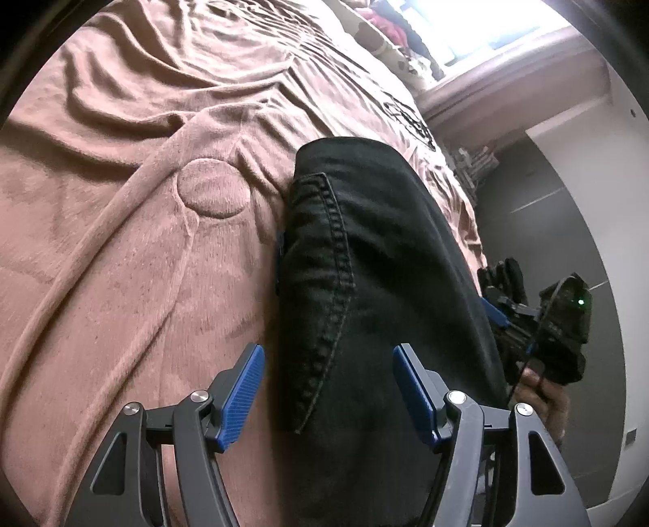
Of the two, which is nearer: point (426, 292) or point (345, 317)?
point (345, 317)

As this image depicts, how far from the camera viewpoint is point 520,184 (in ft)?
4.225

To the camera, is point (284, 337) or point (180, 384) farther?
point (284, 337)

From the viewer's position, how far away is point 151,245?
0.109 meters

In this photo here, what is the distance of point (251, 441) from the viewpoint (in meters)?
0.108

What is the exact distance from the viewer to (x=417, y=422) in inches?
2.84

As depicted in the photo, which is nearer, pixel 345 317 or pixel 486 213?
pixel 345 317

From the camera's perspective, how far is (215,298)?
0.420ft

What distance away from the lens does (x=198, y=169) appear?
14.2 centimetres

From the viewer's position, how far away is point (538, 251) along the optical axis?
3.746ft

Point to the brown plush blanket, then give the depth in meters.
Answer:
[134,251], 0.101 meters

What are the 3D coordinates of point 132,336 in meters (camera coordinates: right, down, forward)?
(-0.092, 0.027, 0.089)

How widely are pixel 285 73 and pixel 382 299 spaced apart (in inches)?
14.31

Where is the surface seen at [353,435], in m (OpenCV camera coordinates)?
(0.013, 0.076, 0.103)

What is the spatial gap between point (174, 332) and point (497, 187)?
79.92 inches

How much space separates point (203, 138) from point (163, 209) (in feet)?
0.231

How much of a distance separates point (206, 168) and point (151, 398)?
14.7cm

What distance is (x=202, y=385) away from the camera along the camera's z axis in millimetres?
105
